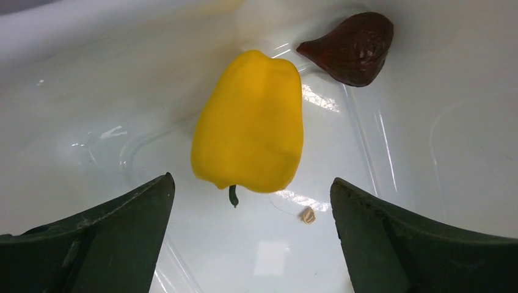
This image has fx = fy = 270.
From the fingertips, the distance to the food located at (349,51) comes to 11.4 cm.
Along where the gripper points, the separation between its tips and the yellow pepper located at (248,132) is 2.7 cm.
